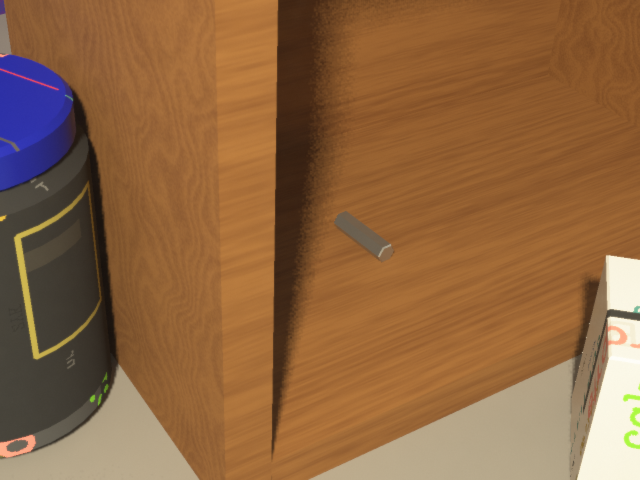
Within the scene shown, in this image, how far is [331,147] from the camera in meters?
0.531

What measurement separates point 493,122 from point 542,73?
6.9 cm

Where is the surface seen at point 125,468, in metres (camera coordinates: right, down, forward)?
(-0.070, 0.082, 0.373)

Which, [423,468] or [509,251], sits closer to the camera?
[423,468]

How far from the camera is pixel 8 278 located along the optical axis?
0.327 meters

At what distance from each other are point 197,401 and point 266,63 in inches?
5.14

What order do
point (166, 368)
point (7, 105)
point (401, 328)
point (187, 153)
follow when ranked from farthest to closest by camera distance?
point (401, 328)
point (166, 368)
point (7, 105)
point (187, 153)

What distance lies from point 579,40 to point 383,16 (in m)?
0.129

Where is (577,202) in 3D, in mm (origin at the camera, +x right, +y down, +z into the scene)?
(123, -18, 497)

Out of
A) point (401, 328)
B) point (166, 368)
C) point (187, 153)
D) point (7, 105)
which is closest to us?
point (187, 153)

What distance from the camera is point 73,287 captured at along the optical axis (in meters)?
0.351

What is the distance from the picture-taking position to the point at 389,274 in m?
0.445

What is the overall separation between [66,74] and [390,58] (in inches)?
8.43

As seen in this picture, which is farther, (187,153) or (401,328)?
(401,328)

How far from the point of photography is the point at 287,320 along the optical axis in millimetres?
417

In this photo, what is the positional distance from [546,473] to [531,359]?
52 mm

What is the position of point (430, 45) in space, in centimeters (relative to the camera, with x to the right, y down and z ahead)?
(5.8, -10.2, 54.6)

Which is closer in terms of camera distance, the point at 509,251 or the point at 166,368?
the point at 166,368

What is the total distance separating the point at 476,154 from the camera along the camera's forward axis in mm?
531

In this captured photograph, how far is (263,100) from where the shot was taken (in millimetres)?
272

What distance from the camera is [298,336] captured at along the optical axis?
16.11 inches

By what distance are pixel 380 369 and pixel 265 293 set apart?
100 mm

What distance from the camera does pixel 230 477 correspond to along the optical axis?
1.135 feet
